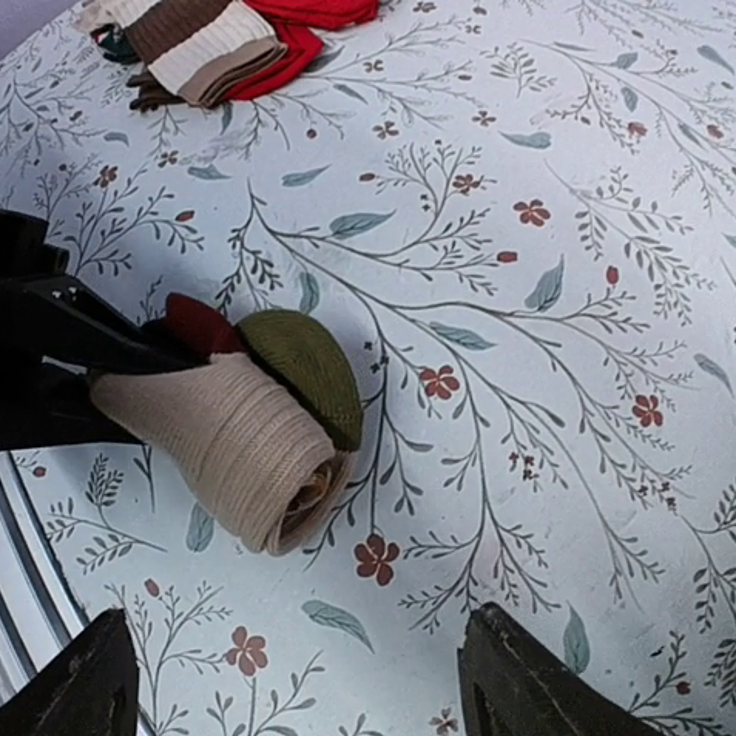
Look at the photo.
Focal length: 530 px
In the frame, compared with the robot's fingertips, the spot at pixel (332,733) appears lower.
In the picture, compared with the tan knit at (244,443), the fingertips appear lower.
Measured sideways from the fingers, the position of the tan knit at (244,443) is 1.6 centimetres left.
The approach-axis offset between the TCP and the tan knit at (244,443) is 7.4 centimetres.
